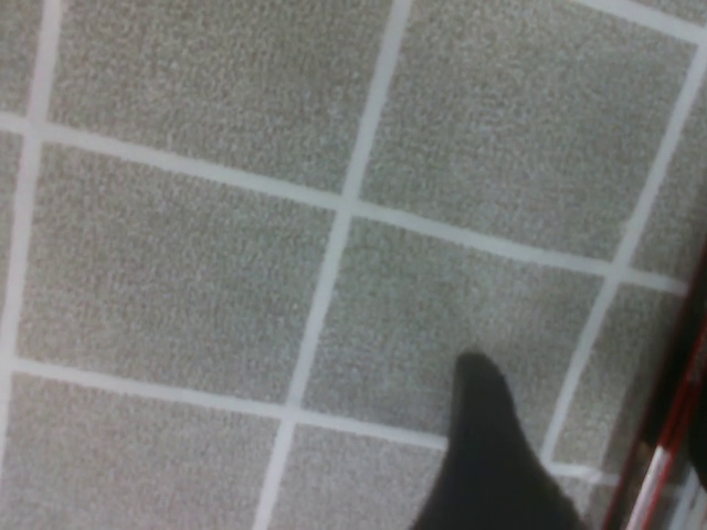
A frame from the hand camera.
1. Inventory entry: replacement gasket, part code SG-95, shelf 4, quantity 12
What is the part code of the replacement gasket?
The replacement gasket's part code is SG-95.
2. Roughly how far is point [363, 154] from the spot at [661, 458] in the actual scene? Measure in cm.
Straight line: 7.9 centimetres.
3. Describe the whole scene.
The photo looks closely at a flat, speckled surface marked into squares by pale lines. A dark, blurry, rounded shape comes in from the bottom. Something dark with a red streak is partly visible at the right edge.
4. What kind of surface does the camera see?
A grey surface with a grid pattern
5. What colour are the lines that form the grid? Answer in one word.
White
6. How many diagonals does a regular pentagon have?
A regular pentagon has five diagonals.
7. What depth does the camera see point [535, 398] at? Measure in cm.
It's 12.3 centimetres away.
